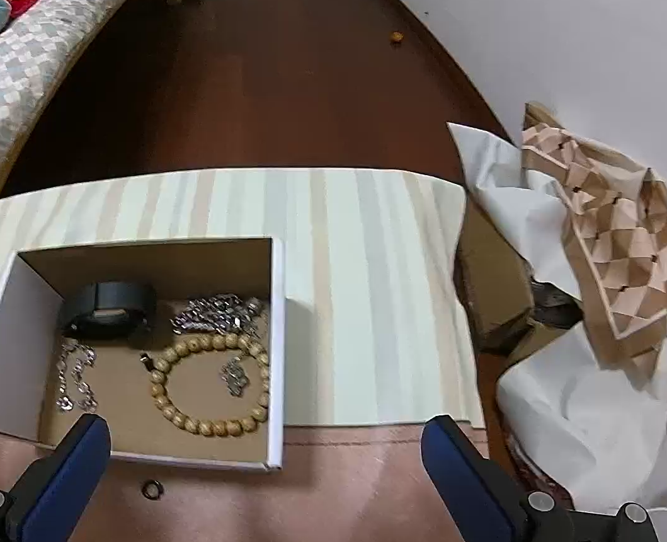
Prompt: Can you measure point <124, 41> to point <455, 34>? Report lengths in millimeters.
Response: About 1398 mm, straight-line.

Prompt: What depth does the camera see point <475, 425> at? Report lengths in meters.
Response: Point <475, 425> sits about 0.277 m away.

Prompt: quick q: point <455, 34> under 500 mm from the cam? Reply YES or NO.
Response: NO

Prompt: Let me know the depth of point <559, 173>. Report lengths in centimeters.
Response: Estimated at 66.8 cm.

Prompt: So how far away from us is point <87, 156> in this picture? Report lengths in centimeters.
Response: It's about 95.5 cm away.

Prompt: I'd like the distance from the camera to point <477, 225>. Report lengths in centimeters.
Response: Point <477, 225> sits about 71.7 cm away.

